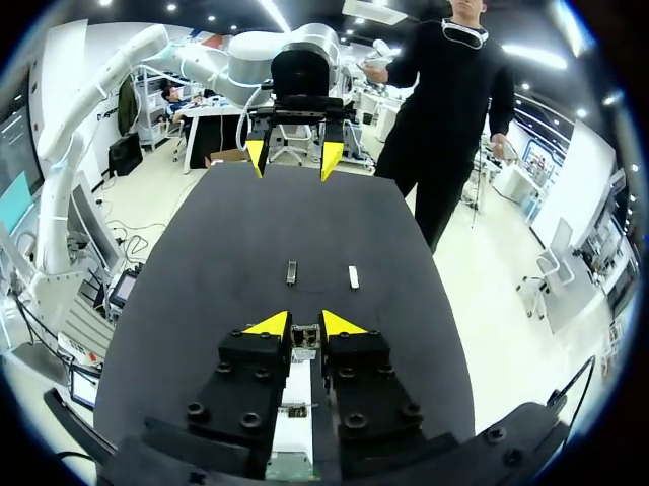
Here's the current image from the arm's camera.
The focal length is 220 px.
### From the camera's point of view, which is nearer: the point at column 462, row 313 or the point at column 229, row 222? Answer in JSON.
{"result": "point at column 229, row 222"}

### Range to the point at column 486, row 176, in feet? Answer in JSON.
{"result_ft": 6.9}

### Depth estimate for the point at column 367, row 207, please. In feet, please. Answer in JSON.
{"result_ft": 2.0}

### If you measured straight from the point at column 243, row 402 to the point at column 229, row 222 with a ruler, what would you get, in feet? Answer in JSON.
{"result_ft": 1.6}

### What depth would a depth sensor at the camera report for the point at column 353, row 75, in feet? Answer in JSON.
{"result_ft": 5.6}

### How far does the camera sit from the point at column 354, row 145, in feet? Answer in JSON.
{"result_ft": 7.9}

